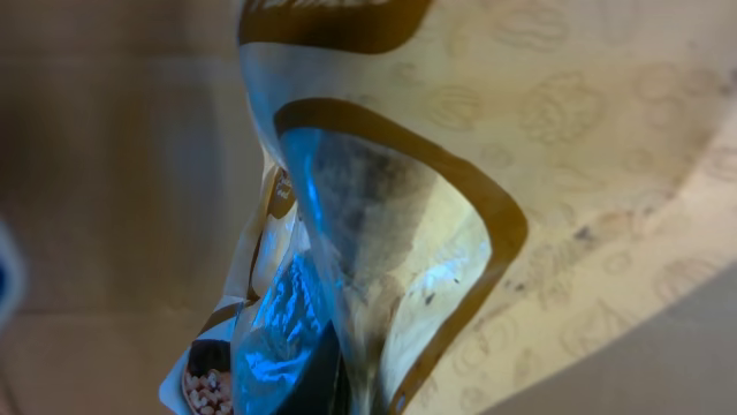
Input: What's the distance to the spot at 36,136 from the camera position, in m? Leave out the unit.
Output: 0.194
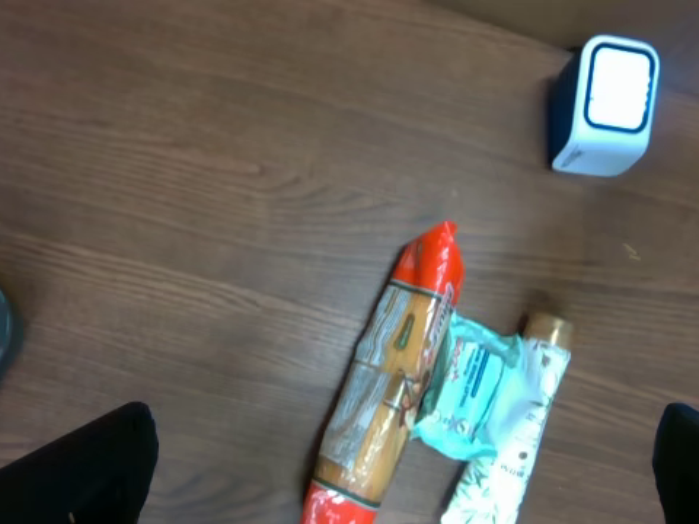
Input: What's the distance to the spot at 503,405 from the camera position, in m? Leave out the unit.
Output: 0.414
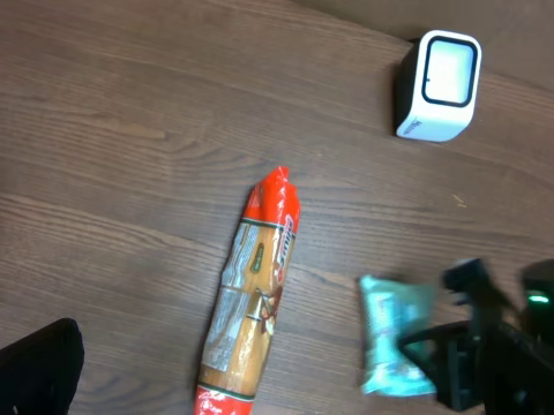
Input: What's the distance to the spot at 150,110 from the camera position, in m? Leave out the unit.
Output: 0.472
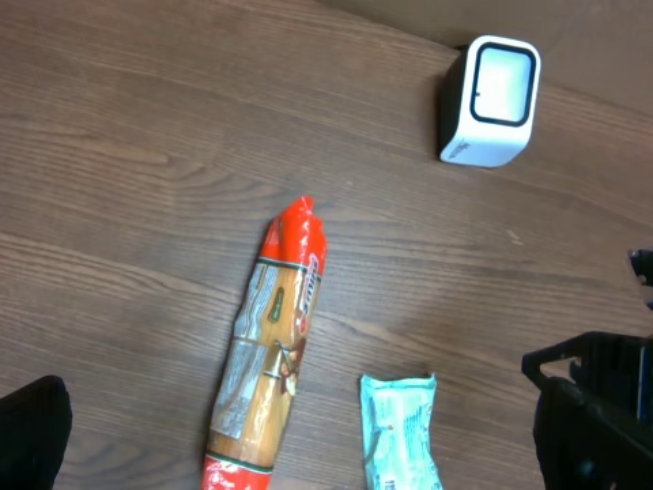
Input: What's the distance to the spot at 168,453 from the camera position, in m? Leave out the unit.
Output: 0.398
